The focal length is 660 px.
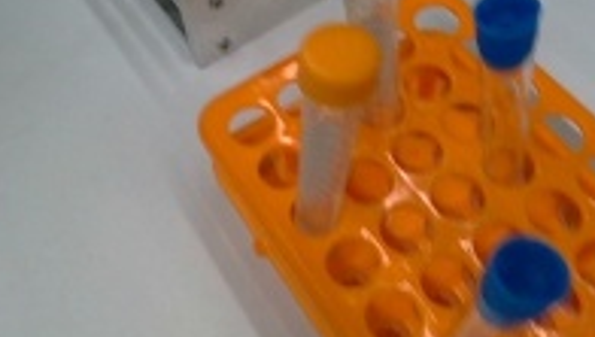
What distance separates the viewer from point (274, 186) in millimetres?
247

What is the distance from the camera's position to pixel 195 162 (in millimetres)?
306

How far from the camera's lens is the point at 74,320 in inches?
10.66

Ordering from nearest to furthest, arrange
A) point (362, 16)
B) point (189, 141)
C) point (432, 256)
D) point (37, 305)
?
point (362, 16)
point (432, 256)
point (37, 305)
point (189, 141)

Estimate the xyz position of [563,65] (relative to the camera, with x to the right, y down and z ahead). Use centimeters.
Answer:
(12.4, -4.9, 32.3)

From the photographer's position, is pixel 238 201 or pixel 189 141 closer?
pixel 238 201

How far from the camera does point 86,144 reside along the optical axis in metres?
0.31

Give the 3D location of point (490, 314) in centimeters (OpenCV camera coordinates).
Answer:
(4.2, 3.2, 15.0)

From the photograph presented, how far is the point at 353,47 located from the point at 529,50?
0.05 m

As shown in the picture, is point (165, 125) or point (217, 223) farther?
point (165, 125)

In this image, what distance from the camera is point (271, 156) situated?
25.1 centimetres

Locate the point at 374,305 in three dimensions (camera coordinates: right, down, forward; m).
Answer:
(0.025, 0.045, 0.221)

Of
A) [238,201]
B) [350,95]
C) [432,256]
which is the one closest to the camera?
[350,95]

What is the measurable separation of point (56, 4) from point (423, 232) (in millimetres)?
248

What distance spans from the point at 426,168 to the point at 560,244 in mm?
51

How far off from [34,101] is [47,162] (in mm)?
39

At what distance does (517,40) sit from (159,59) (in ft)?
0.69

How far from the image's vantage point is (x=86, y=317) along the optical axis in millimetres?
272

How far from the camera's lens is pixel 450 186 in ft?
0.80

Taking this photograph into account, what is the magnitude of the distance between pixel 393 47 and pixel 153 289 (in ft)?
0.47

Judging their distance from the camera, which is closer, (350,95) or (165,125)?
(350,95)

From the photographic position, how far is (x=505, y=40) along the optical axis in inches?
6.82

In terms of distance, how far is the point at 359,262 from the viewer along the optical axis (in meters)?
0.23
